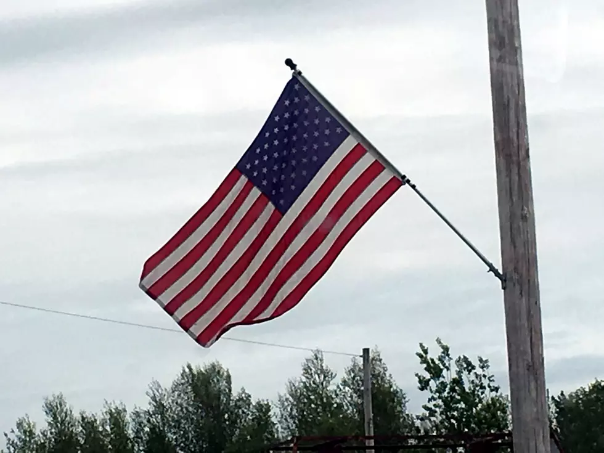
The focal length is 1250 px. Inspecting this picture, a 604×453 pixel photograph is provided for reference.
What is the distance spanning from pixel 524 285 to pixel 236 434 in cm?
6489

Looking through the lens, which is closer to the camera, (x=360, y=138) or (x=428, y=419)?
(x=360, y=138)

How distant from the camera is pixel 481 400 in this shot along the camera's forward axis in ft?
190

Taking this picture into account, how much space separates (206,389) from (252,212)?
65665mm

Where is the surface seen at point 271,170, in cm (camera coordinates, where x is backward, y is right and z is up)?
(-943, -23, 42)

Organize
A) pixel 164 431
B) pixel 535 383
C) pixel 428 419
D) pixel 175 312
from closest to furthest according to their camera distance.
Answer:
1. pixel 535 383
2. pixel 175 312
3. pixel 428 419
4. pixel 164 431

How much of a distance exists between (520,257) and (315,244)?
1698 millimetres

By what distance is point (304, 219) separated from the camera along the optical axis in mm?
9203

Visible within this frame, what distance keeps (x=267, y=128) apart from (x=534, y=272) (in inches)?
98.4

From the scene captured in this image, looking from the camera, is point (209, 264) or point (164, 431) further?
point (164, 431)

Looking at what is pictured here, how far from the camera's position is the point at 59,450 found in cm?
7506

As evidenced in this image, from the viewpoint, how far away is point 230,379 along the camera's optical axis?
74.2 m

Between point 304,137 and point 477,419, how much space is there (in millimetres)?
47747

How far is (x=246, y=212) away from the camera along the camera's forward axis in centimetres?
951

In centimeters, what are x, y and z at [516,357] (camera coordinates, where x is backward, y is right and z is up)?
(-782, 134, -82)

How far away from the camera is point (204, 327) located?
368 inches

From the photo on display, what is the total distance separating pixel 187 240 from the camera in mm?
9633

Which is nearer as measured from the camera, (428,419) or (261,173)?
(261,173)

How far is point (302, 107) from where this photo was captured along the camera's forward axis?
930 centimetres

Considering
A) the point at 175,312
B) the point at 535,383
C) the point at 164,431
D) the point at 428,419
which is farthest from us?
the point at 164,431

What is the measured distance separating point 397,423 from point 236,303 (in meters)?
54.6

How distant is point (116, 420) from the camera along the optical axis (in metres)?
75.6

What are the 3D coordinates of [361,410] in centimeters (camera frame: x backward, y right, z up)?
(-6600, 314, -969)
